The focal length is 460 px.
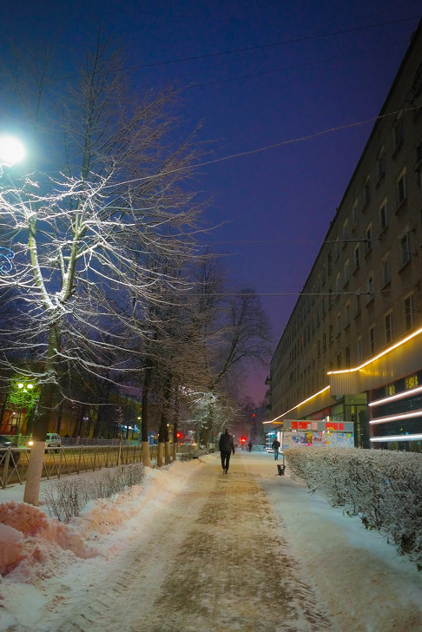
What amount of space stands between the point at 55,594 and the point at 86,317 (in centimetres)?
650

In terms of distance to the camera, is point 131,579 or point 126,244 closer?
point 131,579

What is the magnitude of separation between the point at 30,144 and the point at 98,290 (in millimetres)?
3136

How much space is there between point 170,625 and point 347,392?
2367 cm

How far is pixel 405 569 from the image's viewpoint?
186 inches

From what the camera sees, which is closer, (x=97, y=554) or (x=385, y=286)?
(x=97, y=554)

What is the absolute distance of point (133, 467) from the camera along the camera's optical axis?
12735mm

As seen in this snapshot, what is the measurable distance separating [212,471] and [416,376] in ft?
33.7

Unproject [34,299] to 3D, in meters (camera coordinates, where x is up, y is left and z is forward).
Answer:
(0.32, 3.48, 9.08)

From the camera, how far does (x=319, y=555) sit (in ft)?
20.2

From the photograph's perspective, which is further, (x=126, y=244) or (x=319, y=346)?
(x=319, y=346)

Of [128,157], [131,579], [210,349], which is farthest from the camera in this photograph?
[210,349]

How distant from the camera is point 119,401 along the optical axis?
204 ft

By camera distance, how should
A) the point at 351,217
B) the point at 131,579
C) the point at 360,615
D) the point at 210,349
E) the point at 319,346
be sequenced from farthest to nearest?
the point at 319,346, the point at 351,217, the point at 210,349, the point at 131,579, the point at 360,615

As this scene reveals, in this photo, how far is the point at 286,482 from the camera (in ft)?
54.0

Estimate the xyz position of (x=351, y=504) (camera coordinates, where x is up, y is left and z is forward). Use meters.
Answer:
(-3.59, -2.66, 8.77)

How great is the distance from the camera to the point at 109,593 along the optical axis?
483 centimetres

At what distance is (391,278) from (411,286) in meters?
2.64

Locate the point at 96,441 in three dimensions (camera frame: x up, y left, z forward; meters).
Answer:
(-10.82, 9.84, 39.69)

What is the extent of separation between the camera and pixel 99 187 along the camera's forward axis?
8163 millimetres

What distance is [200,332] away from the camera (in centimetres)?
1812

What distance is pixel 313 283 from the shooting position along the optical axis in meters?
46.4

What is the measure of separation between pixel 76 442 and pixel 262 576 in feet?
115
